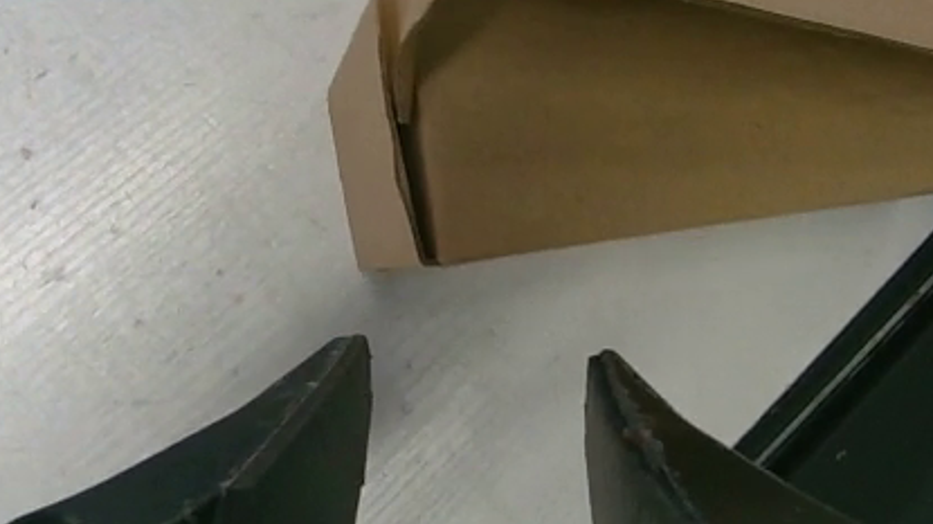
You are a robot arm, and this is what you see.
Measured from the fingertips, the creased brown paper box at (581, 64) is 57 millimetres away.
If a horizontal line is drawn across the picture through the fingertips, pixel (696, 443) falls below it.
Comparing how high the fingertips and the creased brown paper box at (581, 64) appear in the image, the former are lower.
